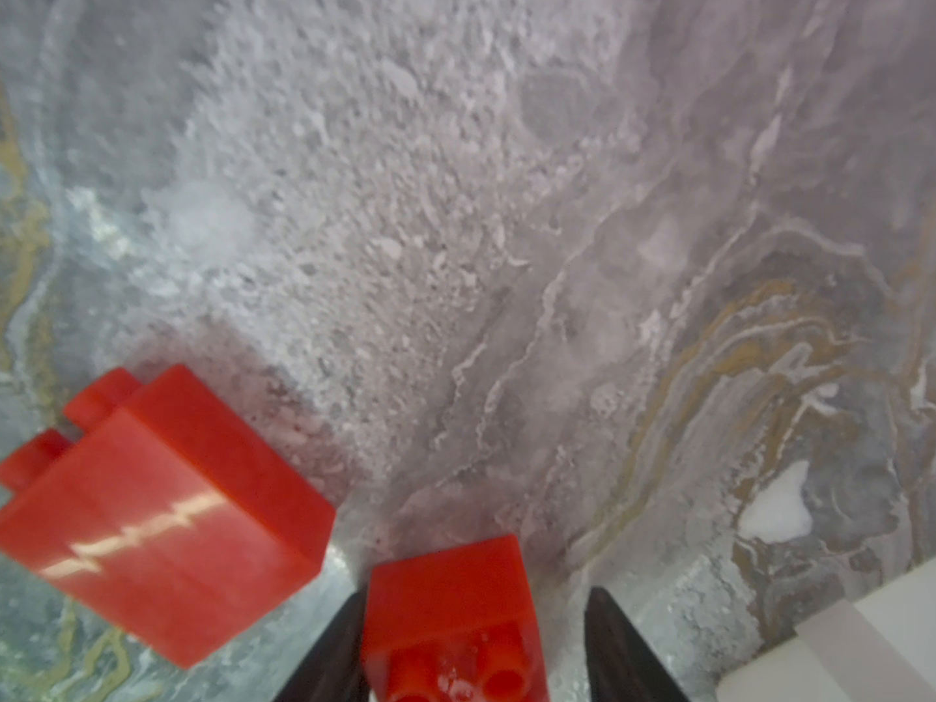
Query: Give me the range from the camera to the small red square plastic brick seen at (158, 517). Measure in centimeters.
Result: 7
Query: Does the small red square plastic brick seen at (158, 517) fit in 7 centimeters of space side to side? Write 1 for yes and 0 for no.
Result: 1
